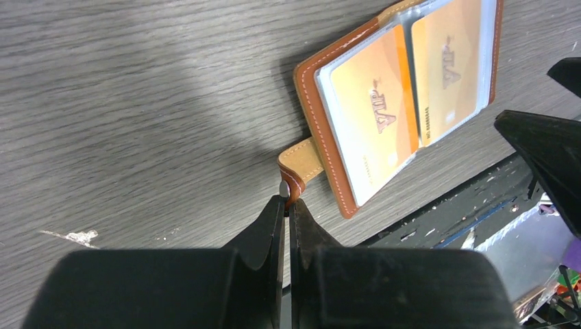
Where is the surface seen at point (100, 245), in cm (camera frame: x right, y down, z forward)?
(-8.6, 3.6, 13.2)

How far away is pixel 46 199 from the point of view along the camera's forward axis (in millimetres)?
114

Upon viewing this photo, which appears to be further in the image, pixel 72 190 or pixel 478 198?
pixel 478 198

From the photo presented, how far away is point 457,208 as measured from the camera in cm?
29.6

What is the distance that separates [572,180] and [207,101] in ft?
0.637

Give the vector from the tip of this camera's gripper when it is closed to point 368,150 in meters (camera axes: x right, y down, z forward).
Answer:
(0.049, -0.027, 0.024)

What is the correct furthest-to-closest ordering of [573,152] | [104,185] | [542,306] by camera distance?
[542,306] → [573,152] → [104,185]

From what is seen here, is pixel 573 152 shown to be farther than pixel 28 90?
Yes

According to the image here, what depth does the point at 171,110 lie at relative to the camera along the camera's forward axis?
124 mm

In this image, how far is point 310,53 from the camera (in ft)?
0.481

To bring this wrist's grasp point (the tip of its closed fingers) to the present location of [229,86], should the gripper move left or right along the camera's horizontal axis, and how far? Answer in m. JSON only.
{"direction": "left", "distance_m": 0.024}

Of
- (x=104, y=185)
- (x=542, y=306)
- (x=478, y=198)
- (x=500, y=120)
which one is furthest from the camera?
(x=542, y=306)

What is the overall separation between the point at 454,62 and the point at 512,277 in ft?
1.603

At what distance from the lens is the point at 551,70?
0.191 meters

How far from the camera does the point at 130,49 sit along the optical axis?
0.356ft

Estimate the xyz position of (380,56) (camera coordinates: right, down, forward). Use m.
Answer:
(0.047, -0.057, 0.155)

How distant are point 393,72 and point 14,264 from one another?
19.6cm

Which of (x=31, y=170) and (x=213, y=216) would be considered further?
(x=213, y=216)

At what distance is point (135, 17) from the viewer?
10.6 centimetres

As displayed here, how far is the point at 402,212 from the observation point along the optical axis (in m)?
0.249

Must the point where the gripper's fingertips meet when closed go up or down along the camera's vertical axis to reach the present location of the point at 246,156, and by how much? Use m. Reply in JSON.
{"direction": "up", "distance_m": 0.023}

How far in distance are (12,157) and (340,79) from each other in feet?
0.445

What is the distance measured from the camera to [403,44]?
0.526ft

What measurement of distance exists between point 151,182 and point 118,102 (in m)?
0.037

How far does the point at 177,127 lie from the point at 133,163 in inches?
0.94

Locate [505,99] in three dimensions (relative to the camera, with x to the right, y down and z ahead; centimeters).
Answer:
(19.1, -5.8, 26.0)

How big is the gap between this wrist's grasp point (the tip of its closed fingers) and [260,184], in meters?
0.021
